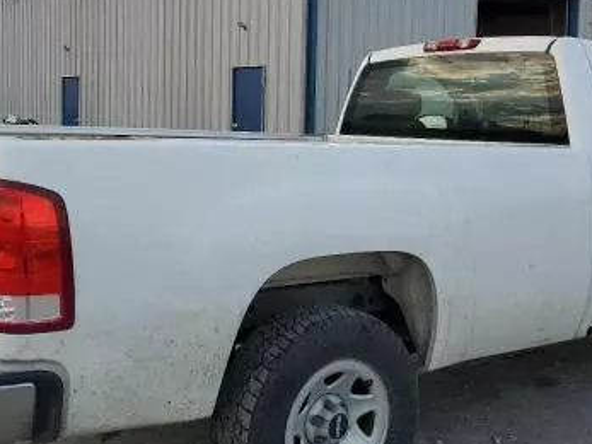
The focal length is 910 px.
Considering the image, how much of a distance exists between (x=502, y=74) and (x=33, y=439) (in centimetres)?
298

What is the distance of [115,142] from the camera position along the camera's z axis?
2802mm

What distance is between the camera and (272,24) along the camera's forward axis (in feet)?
47.1

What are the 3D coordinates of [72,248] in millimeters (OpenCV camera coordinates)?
(-653, 77, 2687)

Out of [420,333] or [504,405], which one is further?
[504,405]

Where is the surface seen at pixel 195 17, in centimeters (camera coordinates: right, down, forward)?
(-177, -358, 1603)

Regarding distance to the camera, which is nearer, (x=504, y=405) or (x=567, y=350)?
(x=504, y=405)

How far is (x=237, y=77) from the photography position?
15.2m

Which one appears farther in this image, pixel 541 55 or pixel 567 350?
pixel 567 350

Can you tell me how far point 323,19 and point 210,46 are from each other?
2708 millimetres

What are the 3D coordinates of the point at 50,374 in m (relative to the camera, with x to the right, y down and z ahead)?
(-0.73, 0.45, 2.73)

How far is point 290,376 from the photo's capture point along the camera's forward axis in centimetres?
315

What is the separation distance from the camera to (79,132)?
4.04 meters

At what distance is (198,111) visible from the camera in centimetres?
1621

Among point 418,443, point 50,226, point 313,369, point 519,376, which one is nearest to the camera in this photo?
point 50,226

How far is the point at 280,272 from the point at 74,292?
850mm

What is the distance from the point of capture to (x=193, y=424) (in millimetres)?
4464

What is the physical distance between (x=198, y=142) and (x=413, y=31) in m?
12.9

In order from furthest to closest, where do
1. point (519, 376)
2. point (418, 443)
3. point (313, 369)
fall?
point (519, 376), point (418, 443), point (313, 369)

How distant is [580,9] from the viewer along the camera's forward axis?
60.1ft

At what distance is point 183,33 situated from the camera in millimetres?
16417

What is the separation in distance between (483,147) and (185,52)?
43.4ft

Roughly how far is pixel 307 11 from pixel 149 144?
1118 centimetres
